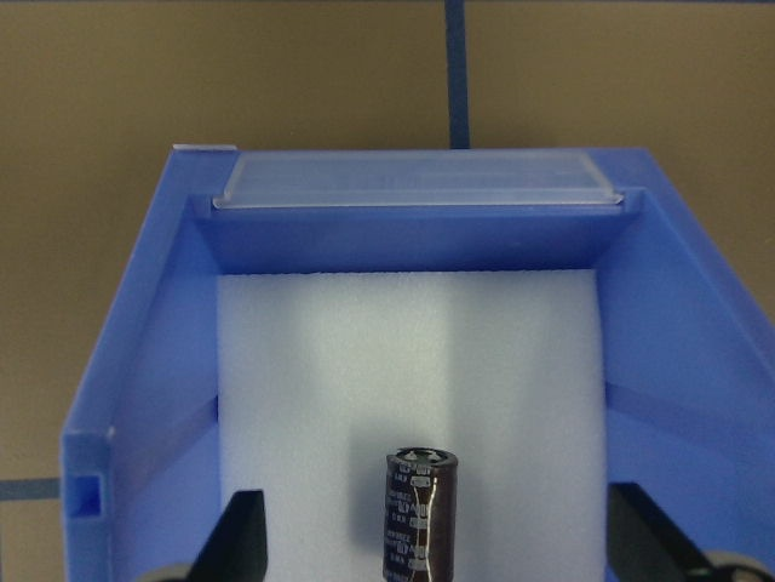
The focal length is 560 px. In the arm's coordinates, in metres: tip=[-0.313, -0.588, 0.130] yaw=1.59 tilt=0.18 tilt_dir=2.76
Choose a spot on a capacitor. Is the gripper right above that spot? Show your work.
Capacitor: at (420, 488)
Where the gripper would land: (401, 434)
Offset right in the image ≈ 0.004 m
Offset up in the image ≈ -0.014 m
Image right, in the arm's axes = (cos(yaw), sin(yaw)) = (cos(1.59), sin(1.59)) = (-0.019, 1.000)
Image up, in the arm's axes = (-sin(yaw), cos(yaw)) = (-1.000, -0.019)
Move = offset right × image right + offset up × image up = 0.004 × (-0.019, 1.000) + (-0.014) × (-1.000, -0.019) = (0.014, 0.004) m
Target = tip + move = (-0.313, -0.588) + (0.014, 0.004) = (-0.299, -0.584) m
Distance to move = √(0.014² + 0.004²) = 0.015 m
Lined up (within 0.02 m)? 0.015 < 0.02, so yes
